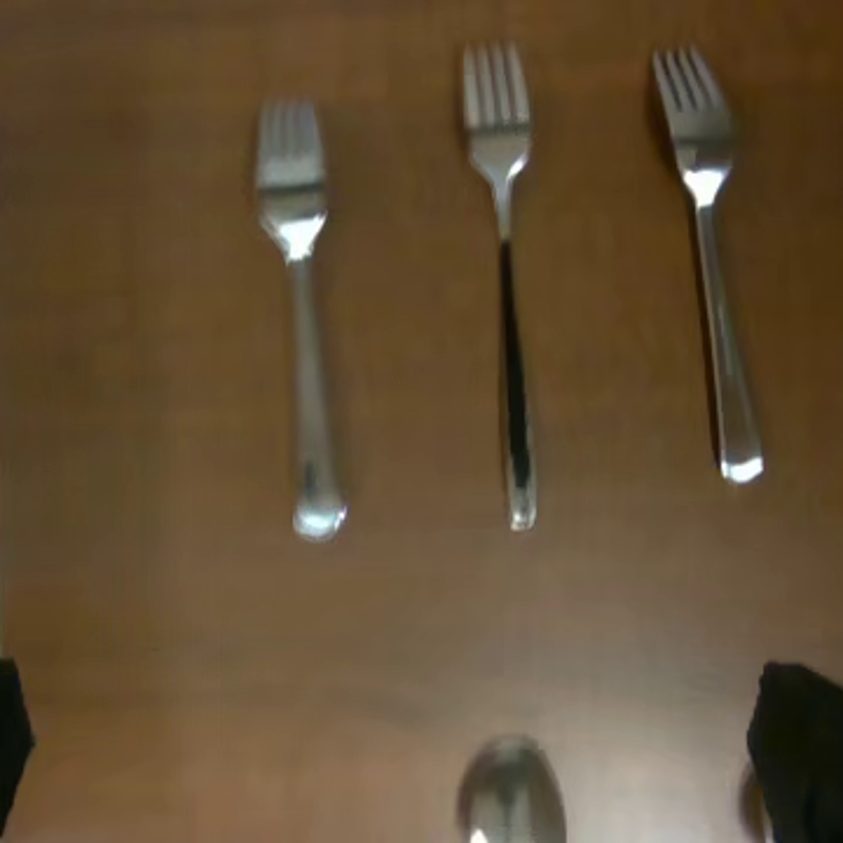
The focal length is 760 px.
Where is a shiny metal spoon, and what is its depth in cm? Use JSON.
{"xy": [506, 787], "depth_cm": 32.7}
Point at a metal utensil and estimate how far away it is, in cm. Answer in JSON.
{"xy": [495, 97], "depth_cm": 32.5}
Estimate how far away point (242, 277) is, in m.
0.33
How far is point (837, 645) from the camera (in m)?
0.33
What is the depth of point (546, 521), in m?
0.33
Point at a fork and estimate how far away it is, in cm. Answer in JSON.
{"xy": [698, 115], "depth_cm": 32.3}
